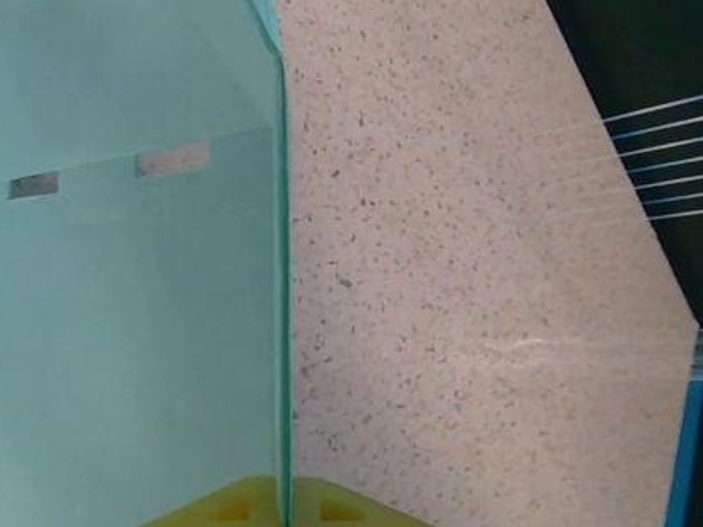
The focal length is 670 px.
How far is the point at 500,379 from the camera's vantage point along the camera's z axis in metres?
0.378

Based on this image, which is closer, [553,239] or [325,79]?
[325,79]

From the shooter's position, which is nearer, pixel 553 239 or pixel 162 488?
pixel 162 488

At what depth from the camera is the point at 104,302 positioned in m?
0.147

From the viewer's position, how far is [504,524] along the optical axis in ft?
1.208

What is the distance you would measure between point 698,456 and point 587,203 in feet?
1.002

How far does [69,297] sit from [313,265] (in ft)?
0.436

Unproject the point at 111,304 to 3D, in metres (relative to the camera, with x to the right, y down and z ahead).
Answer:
(-0.054, 0.009, 0.146)

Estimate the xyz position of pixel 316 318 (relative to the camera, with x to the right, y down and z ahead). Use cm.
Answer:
(-1.5, 2.2, 27.2)

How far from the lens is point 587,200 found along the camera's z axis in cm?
48.7

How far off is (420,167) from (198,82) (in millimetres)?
207

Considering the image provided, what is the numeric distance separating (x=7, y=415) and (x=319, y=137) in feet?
0.564

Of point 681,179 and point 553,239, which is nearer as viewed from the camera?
point 553,239

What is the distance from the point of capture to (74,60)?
15.6cm

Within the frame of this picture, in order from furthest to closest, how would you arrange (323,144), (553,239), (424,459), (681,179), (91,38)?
1. (681,179)
2. (553,239)
3. (424,459)
4. (323,144)
5. (91,38)

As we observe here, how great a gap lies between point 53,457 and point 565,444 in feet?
1.157

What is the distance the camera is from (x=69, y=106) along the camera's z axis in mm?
156

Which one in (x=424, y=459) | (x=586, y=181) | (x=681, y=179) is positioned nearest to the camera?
(x=424, y=459)

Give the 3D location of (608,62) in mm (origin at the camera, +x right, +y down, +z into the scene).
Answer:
(187, -148, 510)

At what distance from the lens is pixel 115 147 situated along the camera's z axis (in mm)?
149

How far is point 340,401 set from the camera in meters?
0.278

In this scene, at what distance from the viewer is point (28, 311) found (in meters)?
0.155

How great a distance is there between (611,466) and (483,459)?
0.555 feet
